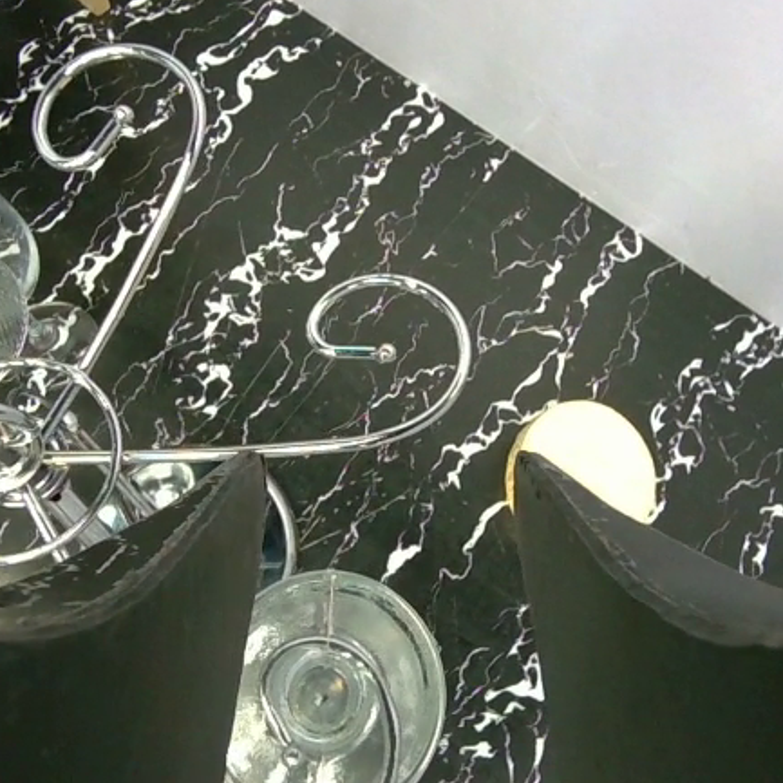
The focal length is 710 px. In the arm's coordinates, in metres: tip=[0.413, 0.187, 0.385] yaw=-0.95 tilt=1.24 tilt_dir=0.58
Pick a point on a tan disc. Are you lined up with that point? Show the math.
Tan disc: at (586, 438)
Spot straight below the gripper: (334, 597)
Gap right in the picture ≈ 0.176 m
Gap up in the picture ≈ 0.107 m
Picture right, in the arm's axes = (cos(yaw), sin(yaw)) = (cos(-0.95), sin(-0.95)) = (0.582, -0.813)
Picture up, in the arm's axes = (-sin(yaw), cos(yaw)) = (0.813, 0.582)
Move = gap right * picture right + gap up * picture up = 0.176 * (0.582, -0.813) + 0.107 * (0.813, 0.582) = (0.189, -0.081) m
Goal = tip + move = (0.413, 0.187) + (0.189, -0.081) = (0.602, 0.106) m
Length of the move = sqrt(0.189^2 + (-0.081)^2) = 0.206 m
Lined up (within 0.02 m)? 0.206 >= 0.02, so no
